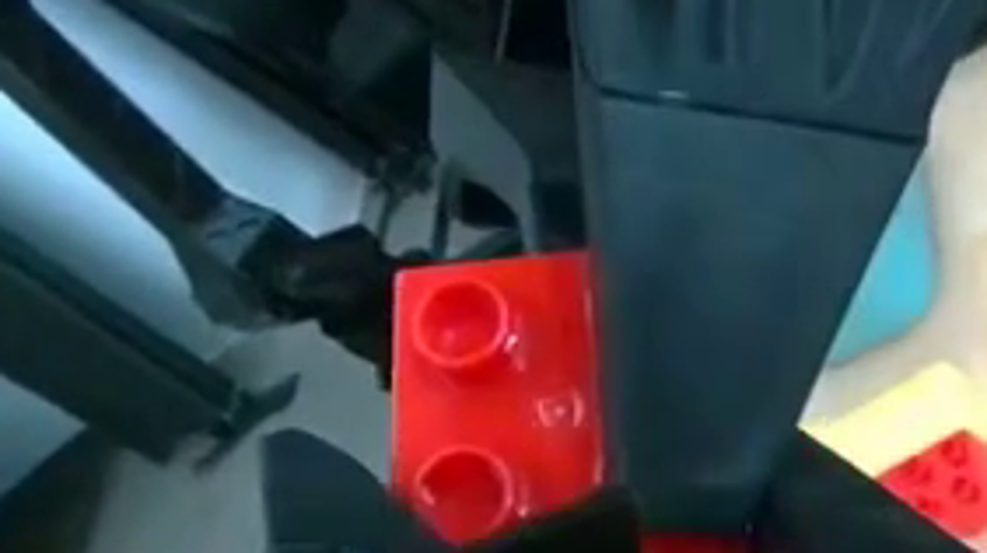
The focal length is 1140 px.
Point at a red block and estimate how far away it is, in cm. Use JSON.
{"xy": [946, 481], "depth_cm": 42.3}
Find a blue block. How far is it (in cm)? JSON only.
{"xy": [897, 292], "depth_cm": 48.5}
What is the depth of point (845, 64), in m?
0.098
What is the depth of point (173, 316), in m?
3.218
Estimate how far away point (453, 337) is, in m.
0.106
